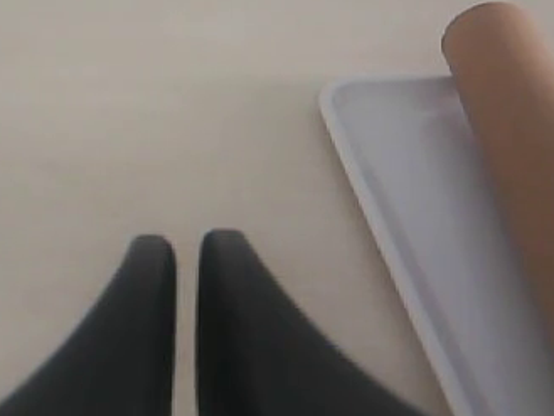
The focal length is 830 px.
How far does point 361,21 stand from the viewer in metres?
0.560

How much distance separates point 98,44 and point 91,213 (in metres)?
0.155

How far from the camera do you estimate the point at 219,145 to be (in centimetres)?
43.4

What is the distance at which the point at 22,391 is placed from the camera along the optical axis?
0.247ft

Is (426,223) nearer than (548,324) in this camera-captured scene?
No

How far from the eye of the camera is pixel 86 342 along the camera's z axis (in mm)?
85

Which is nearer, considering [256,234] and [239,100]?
[256,234]

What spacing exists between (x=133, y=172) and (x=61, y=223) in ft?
0.163

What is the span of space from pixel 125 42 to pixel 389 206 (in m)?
0.198

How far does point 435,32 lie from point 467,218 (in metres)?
0.188

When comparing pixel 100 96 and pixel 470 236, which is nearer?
pixel 470 236

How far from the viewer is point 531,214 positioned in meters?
0.374

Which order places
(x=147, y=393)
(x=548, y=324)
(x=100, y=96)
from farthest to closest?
(x=100, y=96) > (x=548, y=324) > (x=147, y=393)

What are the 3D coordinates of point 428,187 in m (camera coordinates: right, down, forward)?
(0.076, -0.011, 0.430)

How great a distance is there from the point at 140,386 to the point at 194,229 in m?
0.307

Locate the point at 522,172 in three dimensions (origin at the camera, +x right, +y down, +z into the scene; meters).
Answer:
(0.109, -0.017, 0.388)

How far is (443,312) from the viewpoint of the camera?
0.368 meters

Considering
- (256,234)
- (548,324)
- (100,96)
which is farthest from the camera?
(100,96)

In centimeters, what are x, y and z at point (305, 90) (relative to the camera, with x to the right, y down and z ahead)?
(1.7, -6.9, 48.5)

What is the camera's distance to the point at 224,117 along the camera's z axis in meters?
0.454

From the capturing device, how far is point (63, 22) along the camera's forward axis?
20.13 inches

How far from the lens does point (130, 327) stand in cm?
8.8

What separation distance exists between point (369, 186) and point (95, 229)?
0.458 ft
